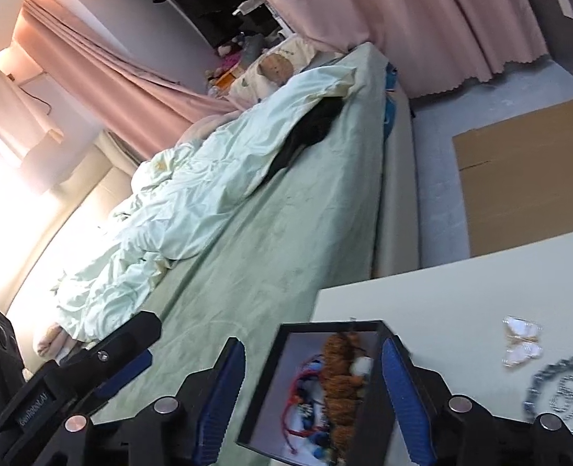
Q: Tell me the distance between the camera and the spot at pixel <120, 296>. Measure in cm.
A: approximately 86.5cm
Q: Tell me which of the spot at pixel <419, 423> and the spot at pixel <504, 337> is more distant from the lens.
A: the spot at pixel <504, 337>
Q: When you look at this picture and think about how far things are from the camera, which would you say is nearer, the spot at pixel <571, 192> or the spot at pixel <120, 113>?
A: the spot at pixel <571, 192>
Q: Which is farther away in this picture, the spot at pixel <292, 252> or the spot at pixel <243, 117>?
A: the spot at pixel <243, 117>
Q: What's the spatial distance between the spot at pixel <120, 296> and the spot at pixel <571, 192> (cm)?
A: approximately 135.0cm
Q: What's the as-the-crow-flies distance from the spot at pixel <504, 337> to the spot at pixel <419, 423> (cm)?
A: approximately 18.3cm
